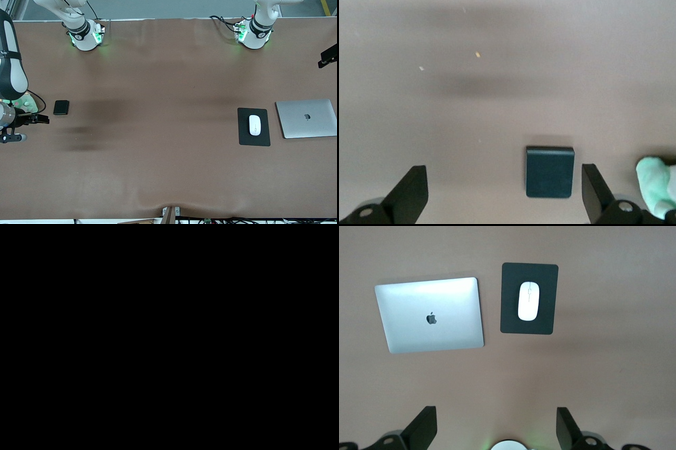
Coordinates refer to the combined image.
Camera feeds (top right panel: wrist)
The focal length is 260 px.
Q1. Find the gripper displacement, left-right and up-down in the camera view, that aligns it with the phone at <549, 170>. Answer in m. No need to be exact. Format: JSON Count right and down as positive.
A1. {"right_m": 0.05, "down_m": 0.11}

Q2. Along the direction of approach, how far does the phone at <549, 170> lie ahead of the tips (m)? No need to be exact. Format: JSON
A2. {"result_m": 0.22}

